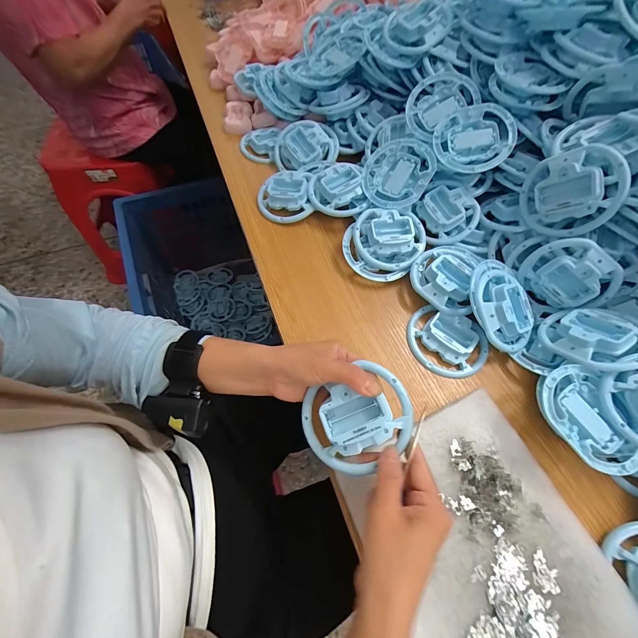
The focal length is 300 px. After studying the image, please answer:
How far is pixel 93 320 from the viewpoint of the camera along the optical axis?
0.298 metres

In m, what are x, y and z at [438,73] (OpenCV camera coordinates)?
(0.180, -0.369, 0.457)

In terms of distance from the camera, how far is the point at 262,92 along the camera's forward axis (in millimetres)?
556

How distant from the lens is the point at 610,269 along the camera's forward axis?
0.359 m

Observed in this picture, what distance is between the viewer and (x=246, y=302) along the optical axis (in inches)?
45.14

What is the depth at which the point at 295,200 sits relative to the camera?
47.0cm

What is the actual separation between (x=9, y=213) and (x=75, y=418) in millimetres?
1758

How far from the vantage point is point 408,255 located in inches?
17.55

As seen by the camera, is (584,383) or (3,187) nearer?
(584,383)

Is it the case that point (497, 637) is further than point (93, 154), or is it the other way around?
point (93, 154)

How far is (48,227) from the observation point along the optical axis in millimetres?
1348

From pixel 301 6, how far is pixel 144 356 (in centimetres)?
84.8

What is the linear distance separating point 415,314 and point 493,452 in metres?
0.183

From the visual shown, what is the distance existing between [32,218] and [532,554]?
1.932m

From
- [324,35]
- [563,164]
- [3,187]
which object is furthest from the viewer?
[3,187]

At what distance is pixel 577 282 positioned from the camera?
1.235ft

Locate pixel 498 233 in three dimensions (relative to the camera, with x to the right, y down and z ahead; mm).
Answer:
(263, -125, 445)

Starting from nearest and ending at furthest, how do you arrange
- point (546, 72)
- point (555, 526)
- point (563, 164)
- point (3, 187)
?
point (555, 526) → point (563, 164) → point (546, 72) → point (3, 187)

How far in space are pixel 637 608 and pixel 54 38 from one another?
1.196m

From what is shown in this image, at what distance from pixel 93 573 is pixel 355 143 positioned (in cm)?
63.0

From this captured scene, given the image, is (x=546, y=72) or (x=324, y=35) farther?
(x=324, y=35)

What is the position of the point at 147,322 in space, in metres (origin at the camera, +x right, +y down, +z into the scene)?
(-0.177, 0.003, 0.315)

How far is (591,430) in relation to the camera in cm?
30.8
